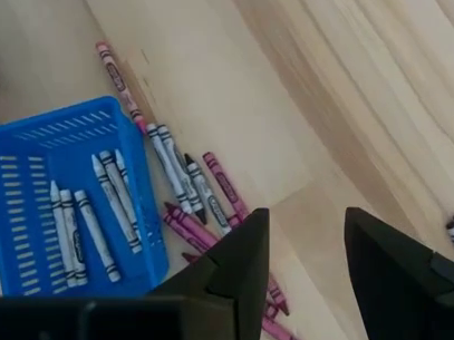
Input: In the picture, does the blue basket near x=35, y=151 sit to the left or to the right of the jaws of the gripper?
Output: left
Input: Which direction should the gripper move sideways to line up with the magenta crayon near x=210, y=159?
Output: left
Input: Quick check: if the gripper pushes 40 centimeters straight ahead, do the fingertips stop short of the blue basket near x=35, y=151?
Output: no
